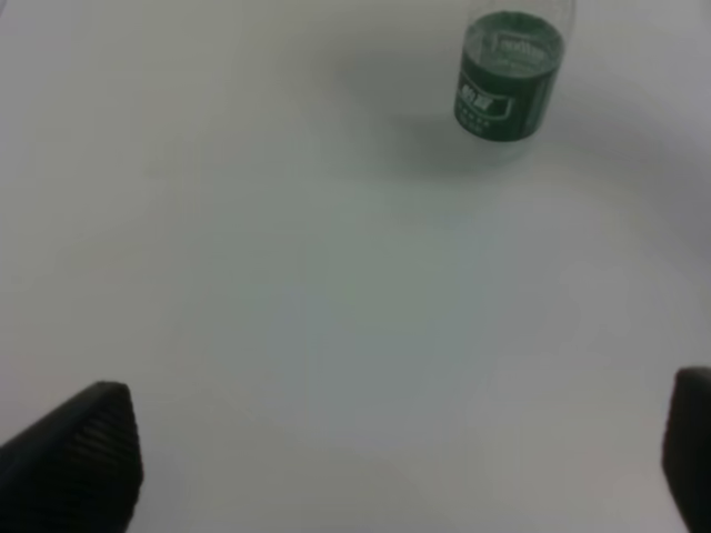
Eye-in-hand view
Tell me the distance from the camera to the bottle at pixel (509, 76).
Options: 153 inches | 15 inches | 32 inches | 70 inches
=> 15 inches
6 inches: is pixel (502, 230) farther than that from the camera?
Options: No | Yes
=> Yes
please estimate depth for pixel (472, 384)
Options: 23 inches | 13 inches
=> 13 inches
